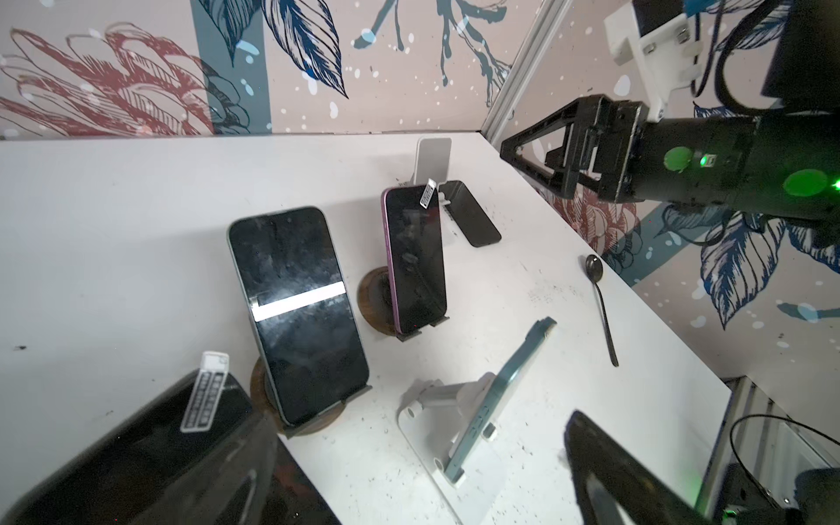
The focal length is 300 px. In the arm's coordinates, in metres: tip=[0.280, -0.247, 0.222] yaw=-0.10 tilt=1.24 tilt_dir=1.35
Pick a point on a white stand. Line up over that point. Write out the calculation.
White stand: at (435, 416)
Where the gripper would land: (329, 504)
Gap right in the image ~ 0.095 m
Gap up in the image ~ 0.070 m
Image right, in the arm's axes = (cos(yaw), sin(yaw)) = (cos(-0.10), sin(-0.10)) = (0.995, -0.100)
Image up, in the arm's axes = (-sin(yaw), cos(yaw)) = (0.100, 0.995)
Move = gap right * image right + gap up * image up = 0.095 * (0.995, -0.100) + 0.070 * (0.100, 0.995) = (0.102, 0.060) m
Target = tip + move = (0.280, -0.247) + (0.102, 0.060) = (0.382, -0.187) m
Length of the move = sqrt(0.102**2 + 0.060**2) = 0.118 m
Already lined up (within 0.02 m)? 0.118 >= 0.02, so no
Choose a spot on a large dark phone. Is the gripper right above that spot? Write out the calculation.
Large dark phone: at (281, 245)
Where the gripper would land: (329, 504)
Gap right in the image ~ -0.077 m
Gap up in the image ~ 0.130 m
Image right, in the arm's axes = (cos(yaw), sin(yaw)) = (cos(-0.10), sin(-0.10)) = (0.995, -0.100)
Image up, in the arm's axes = (-sin(yaw), cos(yaw)) = (0.100, 0.995)
Move = gap right * image right + gap up * image up = -0.077 * (0.995, -0.100) + 0.130 * (0.100, 0.995) = (-0.064, 0.137) m
Target = tip + move = (0.280, -0.247) + (-0.064, 0.137) = (0.216, -0.110) m
Length of the move = sqrt((-0.064)**2 + 0.137**2) = 0.151 m
Lined up (within 0.02 m)? 0.151 >= 0.02, so no
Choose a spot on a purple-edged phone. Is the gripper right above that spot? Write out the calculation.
Purple-edged phone: at (412, 223)
Where the gripper would land: (329, 504)
Gap right in the image ~ 0.029 m
Gap up in the image ~ 0.207 m
Image right, in the arm's axes = (cos(yaw), sin(yaw)) = (cos(-0.10), sin(-0.10)) = (0.995, -0.100)
Image up, in the arm's axes = (-sin(yaw), cos(yaw)) = (0.100, 0.995)
Move = gap right * image right + gap up * image up = 0.029 * (0.995, -0.100) + 0.207 * (0.100, 0.995) = (0.050, 0.203) m
Target = tip + move = (0.280, -0.247) + (0.050, 0.203) = (0.330, -0.044) m
Length of the move = sqrt(0.050**2 + 0.203**2) = 0.209 m
Lined up (within 0.02 m)? 0.209 >= 0.02, so no
